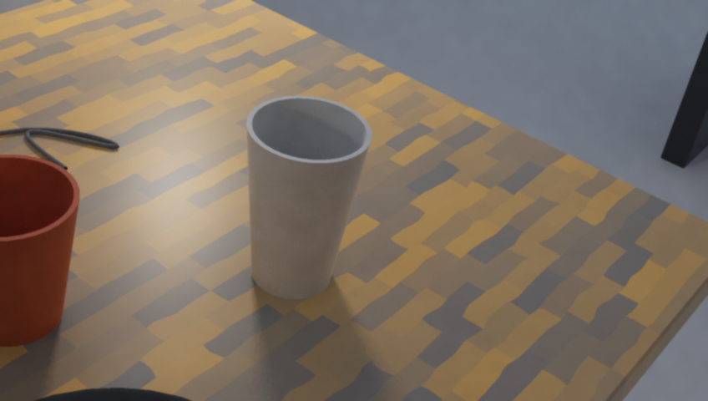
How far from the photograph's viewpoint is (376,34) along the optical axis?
2.523m

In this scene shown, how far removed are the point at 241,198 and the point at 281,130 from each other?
0.103 meters

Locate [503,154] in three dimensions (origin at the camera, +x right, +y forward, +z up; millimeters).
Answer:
(119, 785, 37)

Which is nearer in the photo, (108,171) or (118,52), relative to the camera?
(108,171)

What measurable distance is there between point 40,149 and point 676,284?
1.480 feet

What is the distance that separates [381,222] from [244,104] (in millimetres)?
176

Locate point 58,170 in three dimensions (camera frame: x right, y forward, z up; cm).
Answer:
(-16.3, 54.7, 1.7)

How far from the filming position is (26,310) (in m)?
0.533

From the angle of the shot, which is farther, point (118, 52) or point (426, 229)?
point (118, 52)

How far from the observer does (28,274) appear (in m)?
0.515

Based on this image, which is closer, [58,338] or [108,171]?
[58,338]

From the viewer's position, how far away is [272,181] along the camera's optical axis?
1.825 ft

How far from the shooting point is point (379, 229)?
682 mm

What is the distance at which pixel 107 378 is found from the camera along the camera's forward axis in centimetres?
53.9

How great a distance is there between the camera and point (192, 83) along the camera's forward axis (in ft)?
2.652

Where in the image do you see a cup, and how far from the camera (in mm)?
(301,190), 553 mm

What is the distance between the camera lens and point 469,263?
2.181 ft

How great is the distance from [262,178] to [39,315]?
14.3 centimetres
